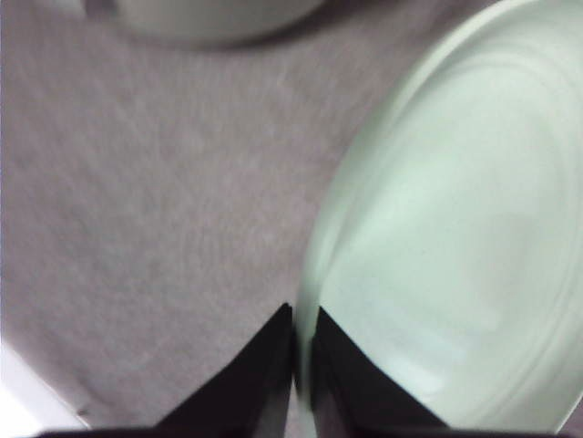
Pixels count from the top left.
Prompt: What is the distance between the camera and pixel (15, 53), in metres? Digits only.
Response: 0.253

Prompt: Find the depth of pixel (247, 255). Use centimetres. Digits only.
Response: 28.5

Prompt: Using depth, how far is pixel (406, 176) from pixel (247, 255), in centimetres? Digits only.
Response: 17.0

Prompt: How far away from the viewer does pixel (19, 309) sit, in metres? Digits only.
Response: 0.260

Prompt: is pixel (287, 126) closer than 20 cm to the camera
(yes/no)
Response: No.

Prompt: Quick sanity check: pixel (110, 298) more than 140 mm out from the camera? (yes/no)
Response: Yes.

